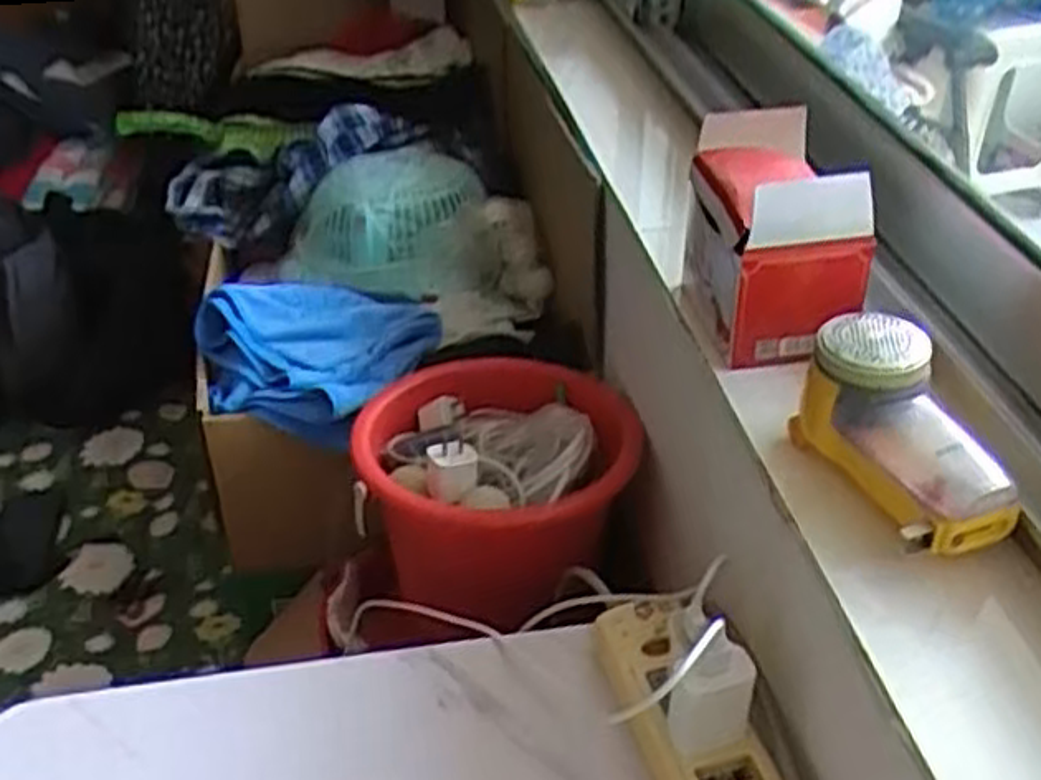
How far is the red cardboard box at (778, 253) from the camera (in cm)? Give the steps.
Endpoints: (778, 107), (778, 364)
Physical span ≈ 16.2 cm
Apparent span = 364 - 107 = 257 px
Focal length ≈ 1070 px
Distance = focal length · physical span / apparent span = 1070 · 16.2 / 257 = 67.4 cm
